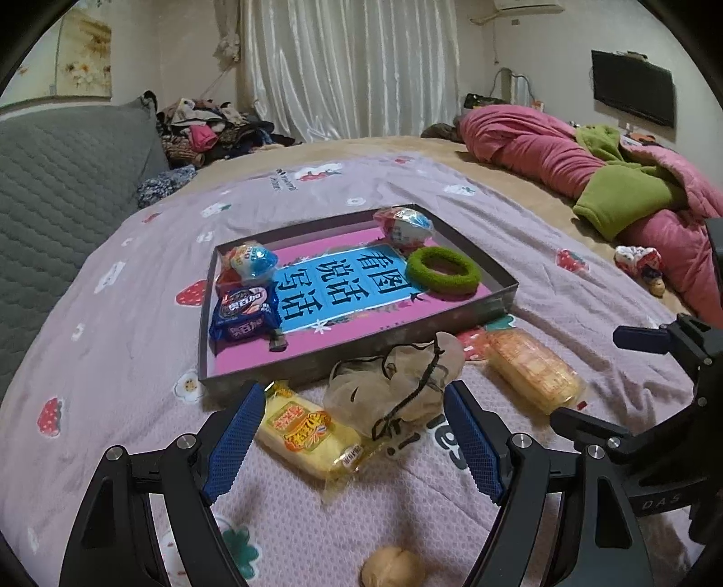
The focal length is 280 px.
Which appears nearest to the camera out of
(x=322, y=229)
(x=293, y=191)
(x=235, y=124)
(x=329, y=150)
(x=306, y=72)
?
(x=322, y=229)

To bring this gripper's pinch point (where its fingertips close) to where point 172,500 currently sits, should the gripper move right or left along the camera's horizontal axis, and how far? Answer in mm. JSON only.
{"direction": "left", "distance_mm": 47}

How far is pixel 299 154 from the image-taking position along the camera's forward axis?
1051 millimetres

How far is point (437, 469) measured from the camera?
5.86 inches

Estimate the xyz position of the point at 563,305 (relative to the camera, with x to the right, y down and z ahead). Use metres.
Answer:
(0.227, -0.004, 0.246)

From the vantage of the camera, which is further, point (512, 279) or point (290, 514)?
point (512, 279)

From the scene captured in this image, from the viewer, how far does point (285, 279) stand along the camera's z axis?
32.1 centimetres

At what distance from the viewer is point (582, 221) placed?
0.455 m

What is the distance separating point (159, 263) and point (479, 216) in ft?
1.786

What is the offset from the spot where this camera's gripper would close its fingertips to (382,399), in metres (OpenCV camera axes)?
(0.013, 0.010, 0.004)

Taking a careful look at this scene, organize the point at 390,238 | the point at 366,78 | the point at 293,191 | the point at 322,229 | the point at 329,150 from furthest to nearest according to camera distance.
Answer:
the point at 366,78
the point at 329,150
the point at 293,191
the point at 322,229
the point at 390,238

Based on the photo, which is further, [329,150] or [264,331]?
[329,150]

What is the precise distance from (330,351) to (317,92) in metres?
2.505

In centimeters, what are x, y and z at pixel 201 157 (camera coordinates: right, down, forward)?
(-89.3, -87.4, 125.0)

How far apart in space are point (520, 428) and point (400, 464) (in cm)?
8.8

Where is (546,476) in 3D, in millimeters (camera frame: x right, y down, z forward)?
(53, 47, 54)

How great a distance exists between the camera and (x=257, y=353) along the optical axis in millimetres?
237

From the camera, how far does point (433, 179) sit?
1.918 ft

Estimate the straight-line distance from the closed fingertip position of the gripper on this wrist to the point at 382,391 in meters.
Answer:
0.018

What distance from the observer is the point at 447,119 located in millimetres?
2426

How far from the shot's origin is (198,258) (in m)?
0.368

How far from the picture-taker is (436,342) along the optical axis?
0.519ft

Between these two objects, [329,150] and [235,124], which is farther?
[235,124]

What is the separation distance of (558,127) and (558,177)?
0.289 metres

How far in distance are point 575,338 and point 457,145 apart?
1305 mm

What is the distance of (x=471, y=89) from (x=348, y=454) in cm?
355.8

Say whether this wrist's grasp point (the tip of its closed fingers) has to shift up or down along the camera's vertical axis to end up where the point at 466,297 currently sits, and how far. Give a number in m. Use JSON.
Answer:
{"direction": "up", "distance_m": 0.047}
